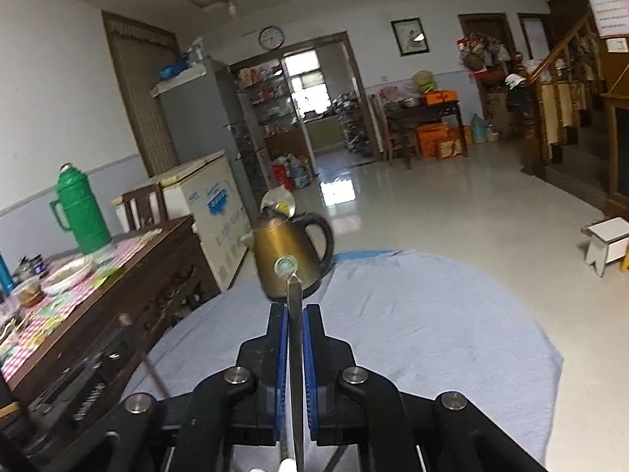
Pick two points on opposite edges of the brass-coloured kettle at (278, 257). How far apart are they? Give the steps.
Real span: about 22.0 cm
Edges: (260, 282), (313, 212)
Span in pixels = sqrt((313 - 260)^2 + (282 - 212)^2) = 88 px
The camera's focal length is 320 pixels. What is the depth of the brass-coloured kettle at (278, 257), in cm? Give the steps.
Depth = focal length * real span / span in pixels = 320 * 22.0 / 88 = 80.0 cm
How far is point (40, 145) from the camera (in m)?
1.447
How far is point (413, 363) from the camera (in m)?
0.490
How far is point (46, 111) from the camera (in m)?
1.501
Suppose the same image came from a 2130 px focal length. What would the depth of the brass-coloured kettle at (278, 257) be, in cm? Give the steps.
Depth = focal length * real span / span in pixels = 2130 * 22.0 / 88 = 532.5 cm
